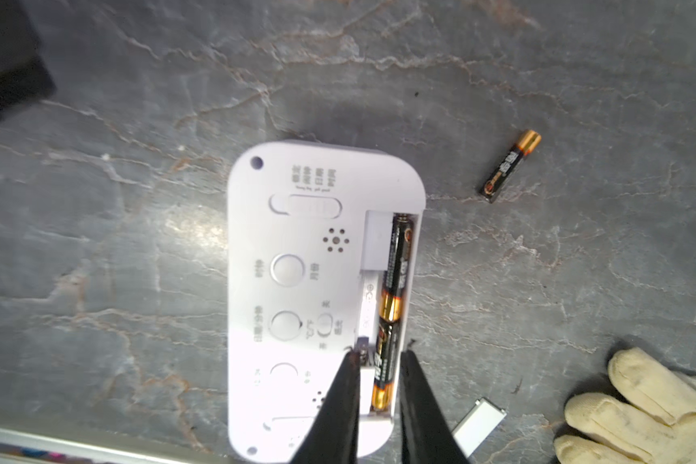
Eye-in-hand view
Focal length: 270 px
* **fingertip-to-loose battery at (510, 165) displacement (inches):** 2.9 to the right; 1.7 up; 3.4 forward
